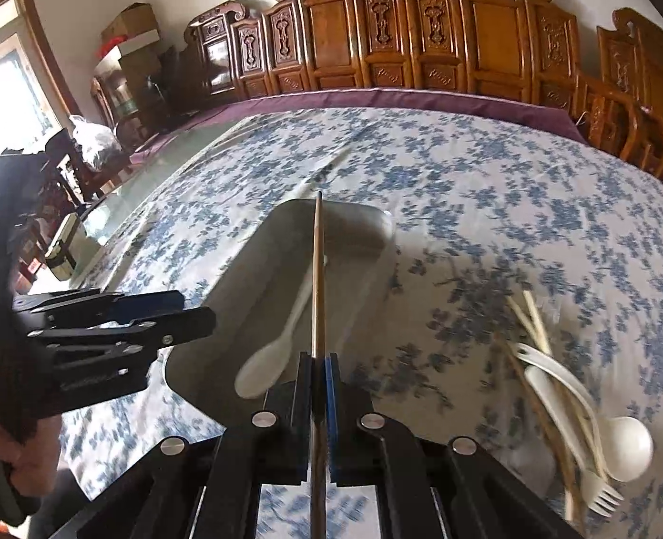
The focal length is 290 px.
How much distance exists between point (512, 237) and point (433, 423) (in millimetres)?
212

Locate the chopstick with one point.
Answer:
(318, 274)

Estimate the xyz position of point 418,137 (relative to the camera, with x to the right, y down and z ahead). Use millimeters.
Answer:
(149, -227, 450)

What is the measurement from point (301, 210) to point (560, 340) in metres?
0.274

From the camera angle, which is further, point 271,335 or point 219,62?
point 219,62

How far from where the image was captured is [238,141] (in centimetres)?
59.7

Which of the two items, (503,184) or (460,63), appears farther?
(460,63)

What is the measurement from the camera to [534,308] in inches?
7.86

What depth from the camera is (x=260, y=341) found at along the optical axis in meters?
0.250

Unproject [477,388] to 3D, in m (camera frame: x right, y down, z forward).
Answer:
(0.111, 0.086, 0.187)

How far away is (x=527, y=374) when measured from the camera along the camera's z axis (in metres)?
0.169

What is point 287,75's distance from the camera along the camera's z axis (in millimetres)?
1212

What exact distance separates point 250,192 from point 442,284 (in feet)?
1.007

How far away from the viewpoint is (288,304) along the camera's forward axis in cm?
27.0

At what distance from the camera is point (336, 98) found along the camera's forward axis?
1.010m

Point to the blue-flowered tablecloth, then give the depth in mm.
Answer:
(486, 183), 340 mm

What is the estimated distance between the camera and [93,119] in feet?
4.080

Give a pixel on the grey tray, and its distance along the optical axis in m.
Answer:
(367, 236), 0.275 m

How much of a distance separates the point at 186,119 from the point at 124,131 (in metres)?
0.382

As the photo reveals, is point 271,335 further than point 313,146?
No
